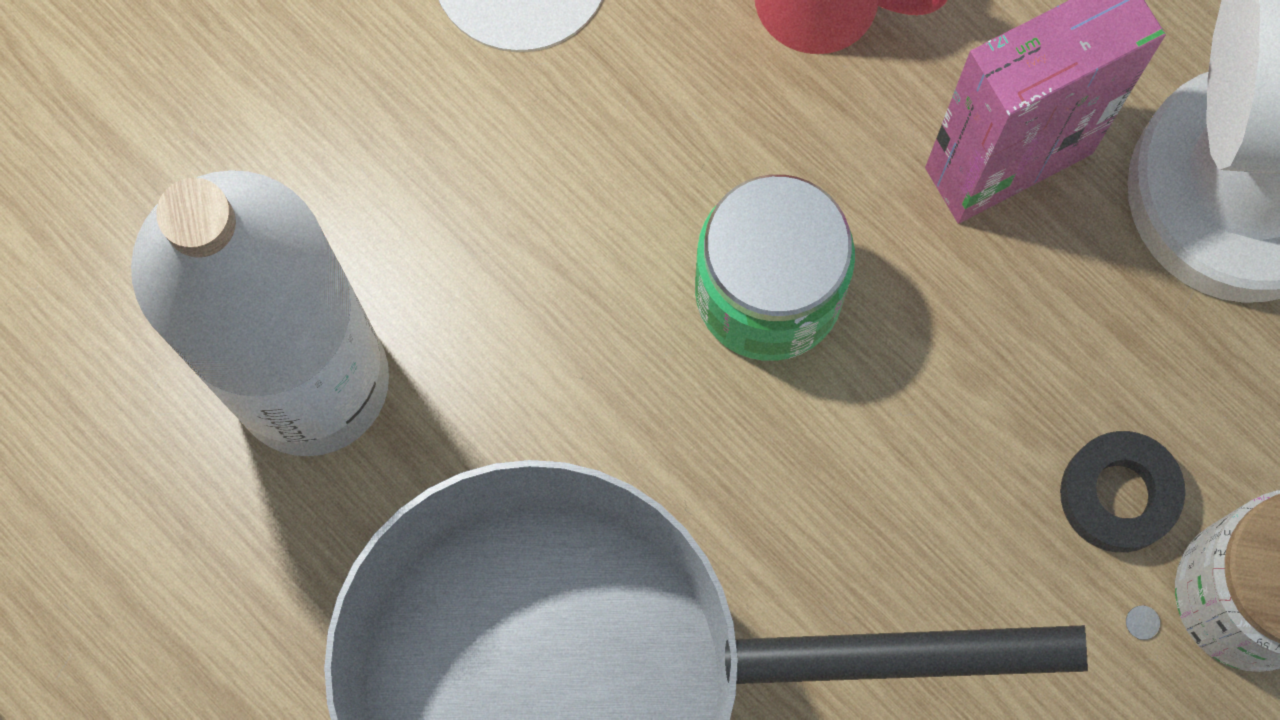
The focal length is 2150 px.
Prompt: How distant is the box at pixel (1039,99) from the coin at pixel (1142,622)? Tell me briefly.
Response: Around 30.3 centimetres.

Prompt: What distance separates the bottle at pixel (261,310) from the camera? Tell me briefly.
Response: Roughly 94.1 centimetres from the viewpoint.

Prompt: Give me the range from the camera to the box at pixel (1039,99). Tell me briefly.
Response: The depth is 103.7 centimetres.

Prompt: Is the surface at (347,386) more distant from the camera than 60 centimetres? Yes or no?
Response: yes

